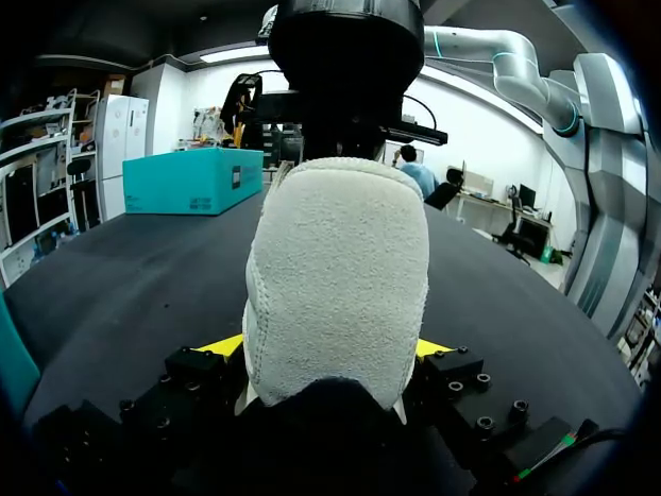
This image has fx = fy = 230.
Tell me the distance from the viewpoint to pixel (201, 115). 2606 millimeters
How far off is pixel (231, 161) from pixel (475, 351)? 539 millimeters
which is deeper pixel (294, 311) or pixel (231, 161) Pixel (231, 161)
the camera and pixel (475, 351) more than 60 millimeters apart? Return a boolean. True
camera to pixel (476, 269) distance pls 304 millimeters
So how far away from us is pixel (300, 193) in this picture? 66 millimeters
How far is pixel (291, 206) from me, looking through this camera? 65 millimeters
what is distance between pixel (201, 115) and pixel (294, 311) 3836 millimeters
